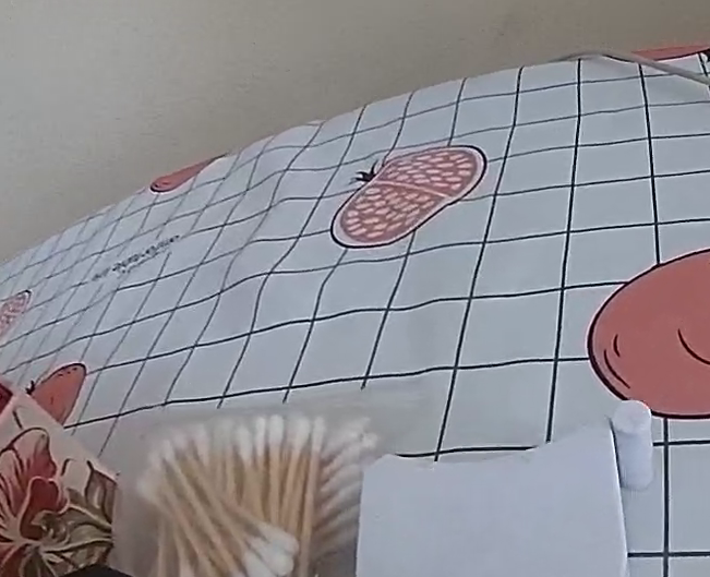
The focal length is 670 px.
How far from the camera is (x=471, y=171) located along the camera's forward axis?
0.888ft

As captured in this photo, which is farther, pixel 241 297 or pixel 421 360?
pixel 241 297

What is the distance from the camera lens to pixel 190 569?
142mm

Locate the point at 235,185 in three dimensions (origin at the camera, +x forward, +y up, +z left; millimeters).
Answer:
(372, 60, 68)

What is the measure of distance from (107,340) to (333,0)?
244mm

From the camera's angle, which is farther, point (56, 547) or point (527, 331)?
point (527, 331)

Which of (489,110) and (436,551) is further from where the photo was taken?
(489,110)

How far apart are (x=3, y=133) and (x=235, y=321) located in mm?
421

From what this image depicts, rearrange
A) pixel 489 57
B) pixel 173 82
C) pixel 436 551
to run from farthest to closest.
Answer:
pixel 173 82
pixel 489 57
pixel 436 551

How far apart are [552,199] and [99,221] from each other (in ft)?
1.115

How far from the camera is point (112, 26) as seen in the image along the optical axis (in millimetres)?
447

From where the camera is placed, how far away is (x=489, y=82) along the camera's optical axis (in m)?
0.327

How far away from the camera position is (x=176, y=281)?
319 millimetres

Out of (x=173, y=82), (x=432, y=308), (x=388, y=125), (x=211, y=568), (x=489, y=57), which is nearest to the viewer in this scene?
(x=211, y=568)

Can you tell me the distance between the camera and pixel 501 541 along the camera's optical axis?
11.6 cm

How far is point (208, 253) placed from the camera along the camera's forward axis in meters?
0.322

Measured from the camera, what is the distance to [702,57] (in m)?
0.277

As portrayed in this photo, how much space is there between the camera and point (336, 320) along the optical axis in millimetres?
231

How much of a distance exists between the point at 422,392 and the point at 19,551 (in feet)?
0.393

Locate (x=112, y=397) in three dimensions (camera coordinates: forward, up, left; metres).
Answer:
(0.271, -0.039, 0.104)

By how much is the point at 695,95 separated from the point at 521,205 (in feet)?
0.336

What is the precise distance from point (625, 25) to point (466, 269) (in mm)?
236

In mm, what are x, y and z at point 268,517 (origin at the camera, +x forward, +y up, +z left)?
(149, -52, 21)
